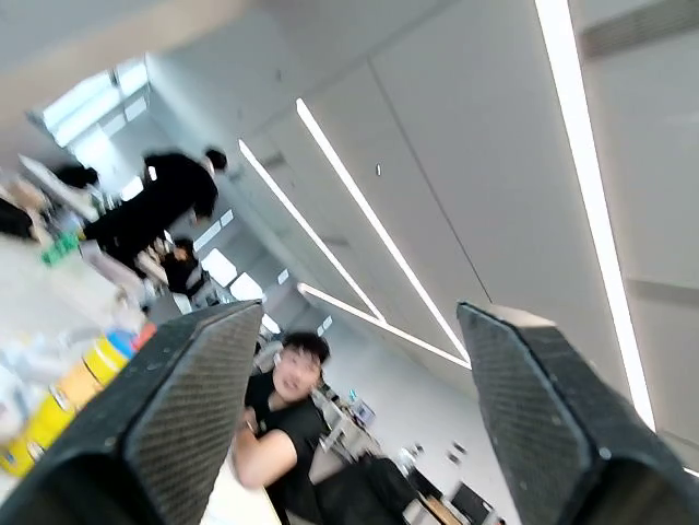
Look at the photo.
Q1. distance from pixel (468, 55) to pixel (498, 435)?
(a) 4.231 m (b) 3.020 m (c) 2.155 m (d) 5.928 m
A1. c

Q2. Which sits in front relative to the camera, pixel (469, 72) or pixel (485, 317)?
(a) pixel (469, 72) (b) pixel (485, 317)
A2. b

Q3. ok so pixel (468, 55) and pixel (522, 373), which one is further away from the camera in this shot
(a) pixel (468, 55) (b) pixel (522, 373)
A3. a

Q4. From where the camera stands, is pixel (498, 435) or pixel (45, 373) closer?
(a) pixel (498, 435) (b) pixel (45, 373)
A4. a

